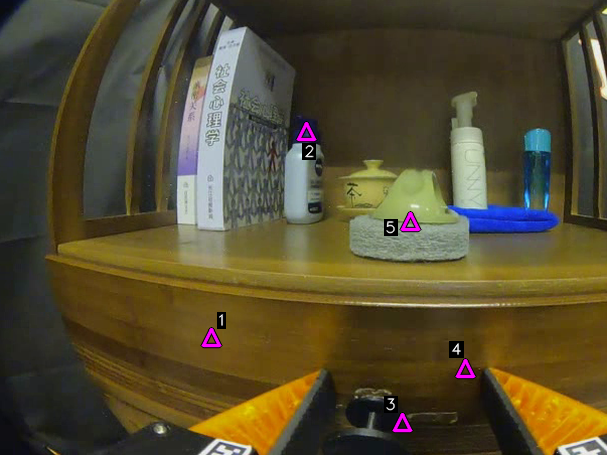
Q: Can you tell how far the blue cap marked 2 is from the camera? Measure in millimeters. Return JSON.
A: {"result_mm": 368}
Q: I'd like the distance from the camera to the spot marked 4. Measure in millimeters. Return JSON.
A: {"result_mm": 127}
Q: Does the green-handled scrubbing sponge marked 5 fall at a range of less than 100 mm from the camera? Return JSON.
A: {"result": false}
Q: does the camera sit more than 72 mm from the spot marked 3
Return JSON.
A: {"result": true}
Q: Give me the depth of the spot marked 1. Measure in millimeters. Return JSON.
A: {"result_mm": 169}
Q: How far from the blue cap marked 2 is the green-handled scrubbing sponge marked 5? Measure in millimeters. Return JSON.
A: {"result_mm": 238}
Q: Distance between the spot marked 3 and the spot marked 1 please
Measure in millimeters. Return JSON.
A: {"result_mm": 113}
